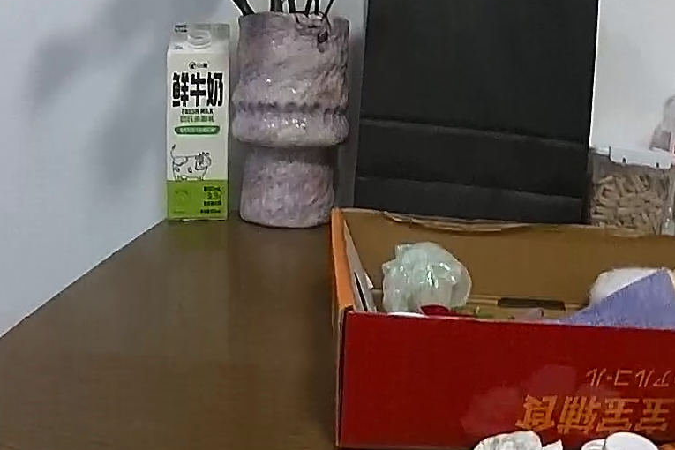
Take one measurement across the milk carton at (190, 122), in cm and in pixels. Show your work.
True size ≈ 7.3 cm
Edge pixels: (166, 122), (228, 122)
Size in pixels = 228 − 166 = 62 px
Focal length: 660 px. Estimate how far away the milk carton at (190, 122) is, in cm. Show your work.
Distance = focal length × true size / size in pixels = 660 × 7.3 / 62 = 77.7 cm
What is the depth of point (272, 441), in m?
0.33
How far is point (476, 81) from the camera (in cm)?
67.0
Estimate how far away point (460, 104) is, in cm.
68.1
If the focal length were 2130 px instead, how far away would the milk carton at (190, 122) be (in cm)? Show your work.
Distance = focal length × true size / size in pixels = 2130 × 7.3 / 62 = 250.8 cm
